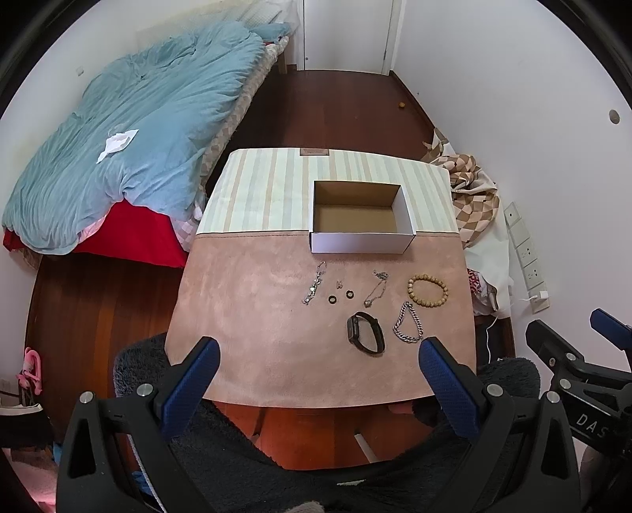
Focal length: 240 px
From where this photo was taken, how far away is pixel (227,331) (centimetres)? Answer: 38.2 cm
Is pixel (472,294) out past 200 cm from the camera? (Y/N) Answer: N
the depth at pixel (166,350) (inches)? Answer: 14.2 in
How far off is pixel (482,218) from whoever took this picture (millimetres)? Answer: 756 mm
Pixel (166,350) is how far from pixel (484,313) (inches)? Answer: 40.6 in
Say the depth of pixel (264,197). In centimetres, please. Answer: 50.3 cm
